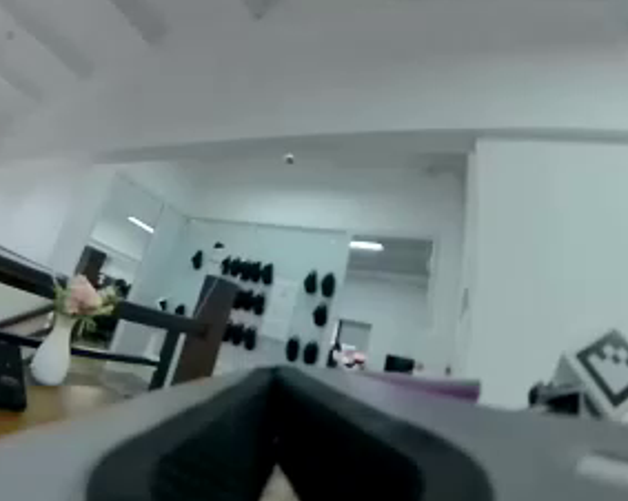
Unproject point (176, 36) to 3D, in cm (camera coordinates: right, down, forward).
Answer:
(-167.4, -268.4, 344.0)

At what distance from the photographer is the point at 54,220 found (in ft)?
11.612

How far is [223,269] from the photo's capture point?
4926mm

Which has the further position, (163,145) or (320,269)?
(320,269)

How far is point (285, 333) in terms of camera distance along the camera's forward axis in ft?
14.407

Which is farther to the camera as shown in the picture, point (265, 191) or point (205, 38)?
point (265, 191)

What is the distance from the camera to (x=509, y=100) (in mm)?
1758

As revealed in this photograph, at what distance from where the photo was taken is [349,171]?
4.738 metres

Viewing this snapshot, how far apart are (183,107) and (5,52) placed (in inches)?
166.41

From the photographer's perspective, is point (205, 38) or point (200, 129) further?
point (205, 38)

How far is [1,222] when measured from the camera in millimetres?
4062

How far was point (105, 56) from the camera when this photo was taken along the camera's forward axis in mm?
3863

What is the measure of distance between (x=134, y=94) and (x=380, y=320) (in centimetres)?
450.2

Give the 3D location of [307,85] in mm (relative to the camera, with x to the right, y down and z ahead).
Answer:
(-25, -1223, 2306)

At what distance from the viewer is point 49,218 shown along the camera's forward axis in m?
3.596

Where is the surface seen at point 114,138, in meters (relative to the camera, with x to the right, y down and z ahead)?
(-2.104, -1.166, 3.019)

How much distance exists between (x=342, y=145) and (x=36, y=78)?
569.6 centimetres

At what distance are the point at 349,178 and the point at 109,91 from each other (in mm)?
3500

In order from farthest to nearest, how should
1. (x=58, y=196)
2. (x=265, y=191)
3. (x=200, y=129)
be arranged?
(x=265, y=191)
(x=58, y=196)
(x=200, y=129)

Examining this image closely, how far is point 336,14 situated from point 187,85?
157.5 centimetres

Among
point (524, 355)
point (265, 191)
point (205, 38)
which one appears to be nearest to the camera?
point (524, 355)

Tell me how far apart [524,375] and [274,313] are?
11.248 ft

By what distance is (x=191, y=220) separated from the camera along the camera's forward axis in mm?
5383
